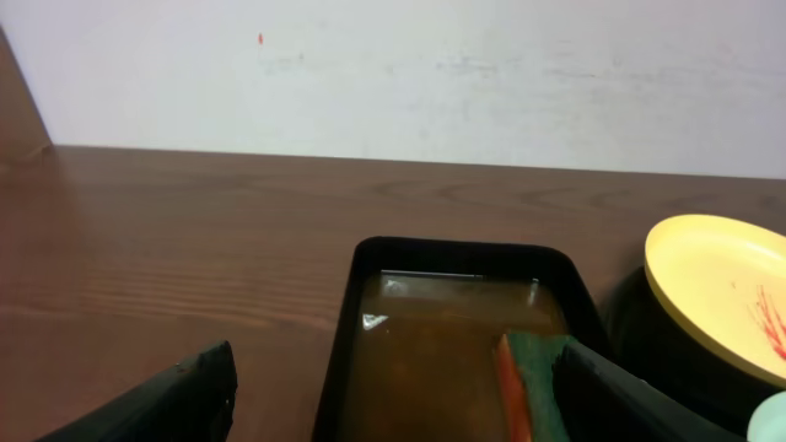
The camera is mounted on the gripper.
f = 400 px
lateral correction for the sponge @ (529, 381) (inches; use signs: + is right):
+3.3
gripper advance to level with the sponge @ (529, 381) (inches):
4.2
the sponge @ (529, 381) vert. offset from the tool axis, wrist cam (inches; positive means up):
-4.9
